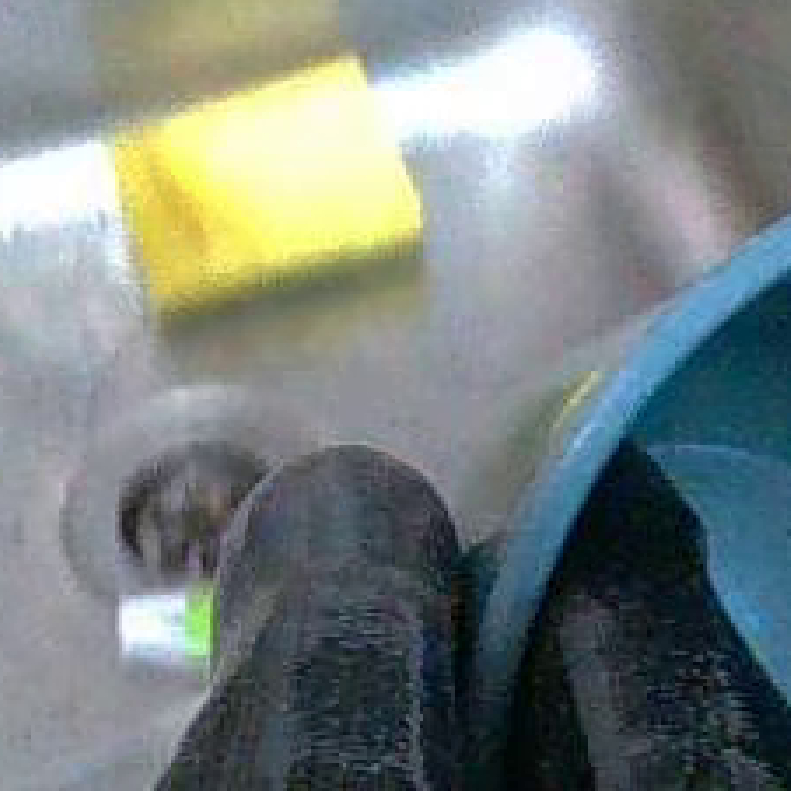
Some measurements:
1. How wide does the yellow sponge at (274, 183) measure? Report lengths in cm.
9.1
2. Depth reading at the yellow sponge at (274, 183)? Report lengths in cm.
46.7
